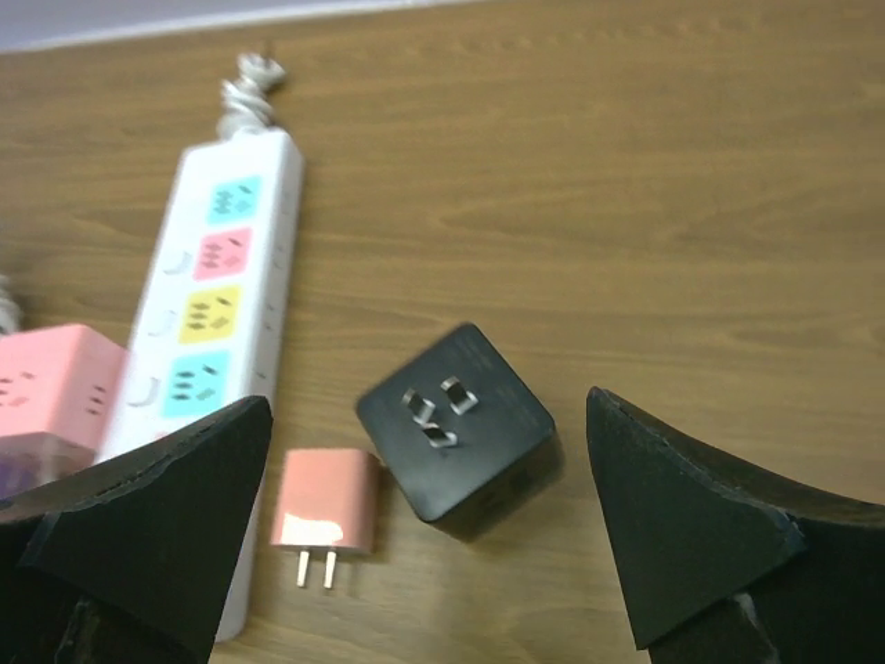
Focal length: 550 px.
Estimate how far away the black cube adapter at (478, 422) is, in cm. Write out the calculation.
True size: about 5.8 cm
Endpoints: (398, 482), (528, 387)
Size in pixels = sqrt((528 - 398)^2 + (482 - 387)^2) = 161 px
Depth = focal length * true size / size in pixels = 550 * 5.8 / 161 = 19.8 cm
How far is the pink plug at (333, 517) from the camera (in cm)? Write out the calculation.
True size: about 4.2 cm
Endpoints: (277, 511), (375, 522)
Size in pixels = sqrt((375 - 277)^2 + (522 - 511)^2) = 99 px
Depth = focal length * true size / size in pixels = 550 * 4.2 / 99 = 23.3 cm
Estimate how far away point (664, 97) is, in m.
0.342
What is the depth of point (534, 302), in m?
0.289
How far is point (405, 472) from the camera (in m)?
0.194
